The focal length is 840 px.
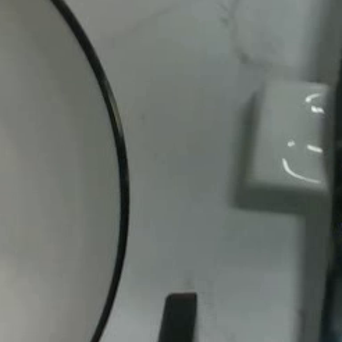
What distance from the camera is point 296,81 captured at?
0.763 feet

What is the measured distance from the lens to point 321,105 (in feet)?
0.753

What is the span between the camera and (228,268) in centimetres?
24.0

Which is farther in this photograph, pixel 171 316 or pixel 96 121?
pixel 96 121

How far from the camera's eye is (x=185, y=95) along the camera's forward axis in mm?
247

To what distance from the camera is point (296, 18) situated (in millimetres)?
248

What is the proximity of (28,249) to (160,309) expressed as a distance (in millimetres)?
41

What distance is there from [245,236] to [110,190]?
0.133 feet

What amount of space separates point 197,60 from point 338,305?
8.2cm

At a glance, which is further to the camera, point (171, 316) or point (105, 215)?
point (105, 215)

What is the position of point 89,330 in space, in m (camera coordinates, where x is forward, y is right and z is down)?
(0.230, -0.022, 0.043)

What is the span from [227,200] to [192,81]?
0.121ft

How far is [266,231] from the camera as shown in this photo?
240 mm

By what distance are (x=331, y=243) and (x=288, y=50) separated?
0.193 feet

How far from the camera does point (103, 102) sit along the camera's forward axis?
9.39 inches

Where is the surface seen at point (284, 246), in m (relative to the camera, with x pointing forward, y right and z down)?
(0.240, 0.032, 0.022)

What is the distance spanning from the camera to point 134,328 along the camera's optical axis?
239 millimetres

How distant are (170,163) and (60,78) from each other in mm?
39

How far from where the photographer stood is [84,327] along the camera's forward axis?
23.1 centimetres

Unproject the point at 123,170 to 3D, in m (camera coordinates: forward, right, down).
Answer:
(0.222, -0.013, 0.000)
